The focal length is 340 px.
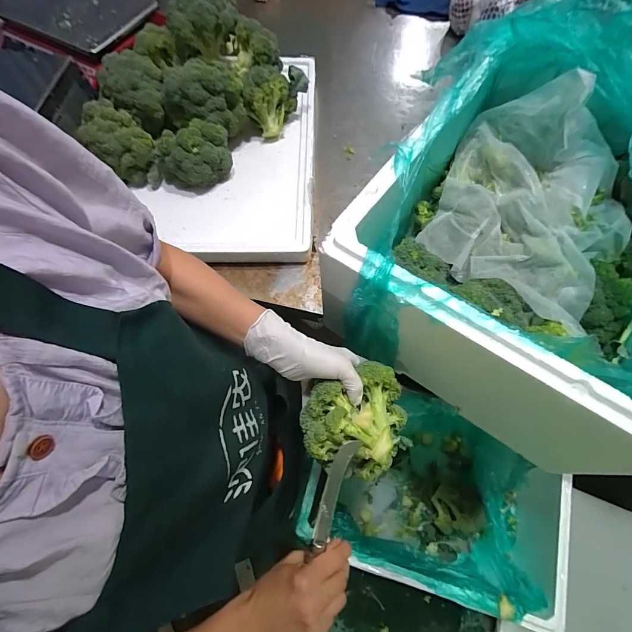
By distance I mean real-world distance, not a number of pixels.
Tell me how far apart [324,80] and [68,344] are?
906 millimetres

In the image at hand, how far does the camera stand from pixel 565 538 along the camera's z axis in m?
0.713

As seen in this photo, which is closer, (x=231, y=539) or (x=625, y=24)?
(x=231, y=539)

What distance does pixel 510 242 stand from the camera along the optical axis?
0.490 metres

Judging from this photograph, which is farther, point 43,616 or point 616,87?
point 616,87

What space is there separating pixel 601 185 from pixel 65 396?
2.302 feet

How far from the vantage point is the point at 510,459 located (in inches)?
22.74

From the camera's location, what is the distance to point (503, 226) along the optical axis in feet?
1.647

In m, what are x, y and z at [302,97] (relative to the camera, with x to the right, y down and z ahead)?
(-0.026, -0.466, 0.736)

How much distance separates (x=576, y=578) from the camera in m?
0.992

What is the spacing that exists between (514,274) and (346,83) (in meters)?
0.651

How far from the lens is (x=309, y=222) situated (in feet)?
2.042

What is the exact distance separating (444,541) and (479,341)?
2.586ft

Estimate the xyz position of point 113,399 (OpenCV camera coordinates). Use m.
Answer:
(-0.136, 0.057, 0.233)

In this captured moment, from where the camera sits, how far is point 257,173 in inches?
27.18

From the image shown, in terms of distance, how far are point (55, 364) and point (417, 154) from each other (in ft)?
1.362

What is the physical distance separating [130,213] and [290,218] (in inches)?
13.67

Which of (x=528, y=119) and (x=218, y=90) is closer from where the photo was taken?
(x=528, y=119)

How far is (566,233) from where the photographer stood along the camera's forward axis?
464 mm

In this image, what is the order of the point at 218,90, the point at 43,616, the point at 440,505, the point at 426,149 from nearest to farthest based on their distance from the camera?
the point at 43,616
the point at 426,149
the point at 218,90
the point at 440,505

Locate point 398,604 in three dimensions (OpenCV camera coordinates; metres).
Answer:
(0.255, 0.886, 0.991)

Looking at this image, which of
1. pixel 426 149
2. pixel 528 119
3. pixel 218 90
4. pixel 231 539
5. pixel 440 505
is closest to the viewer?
pixel 231 539

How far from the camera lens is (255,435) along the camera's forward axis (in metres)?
0.367
